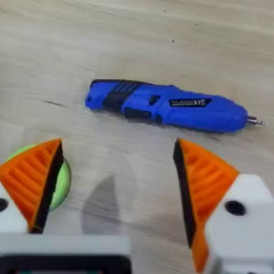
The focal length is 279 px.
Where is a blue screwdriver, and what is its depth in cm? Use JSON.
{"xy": [166, 103], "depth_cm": 34.9}
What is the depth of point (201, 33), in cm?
42.8
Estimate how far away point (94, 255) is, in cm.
10.4
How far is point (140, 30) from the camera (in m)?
0.437
